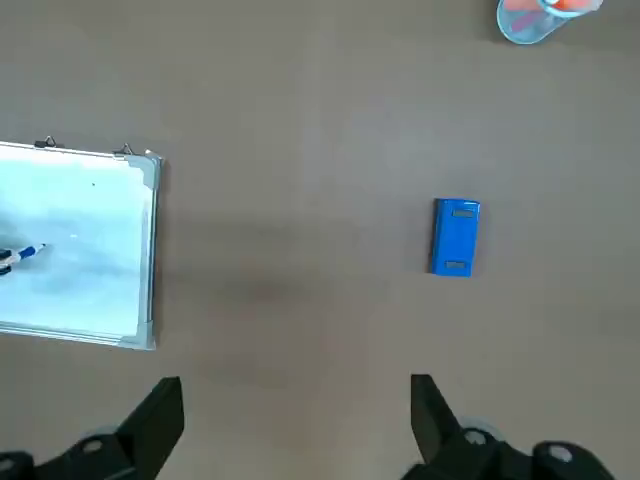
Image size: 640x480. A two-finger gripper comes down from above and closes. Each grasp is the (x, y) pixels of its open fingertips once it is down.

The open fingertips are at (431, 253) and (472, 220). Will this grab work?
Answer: No

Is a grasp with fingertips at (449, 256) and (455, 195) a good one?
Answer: No

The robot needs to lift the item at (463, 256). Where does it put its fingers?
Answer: [[423, 229], [479, 246]]

